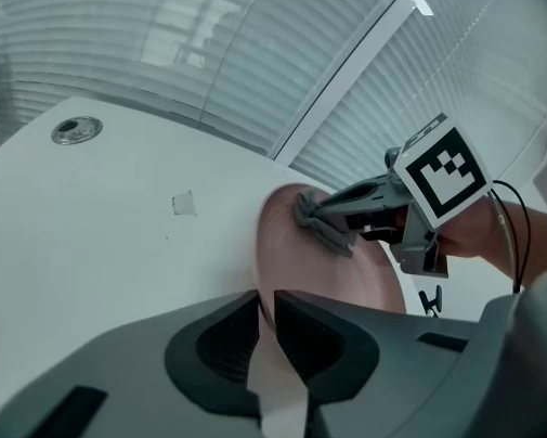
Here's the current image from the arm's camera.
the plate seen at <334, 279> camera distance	7.5in
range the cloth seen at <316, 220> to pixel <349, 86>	8.6in
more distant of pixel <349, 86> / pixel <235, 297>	pixel <349, 86>
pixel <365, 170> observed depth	14.5in
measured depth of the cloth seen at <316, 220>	7.6in
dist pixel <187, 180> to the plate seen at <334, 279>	8.1in
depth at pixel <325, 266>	7.6in
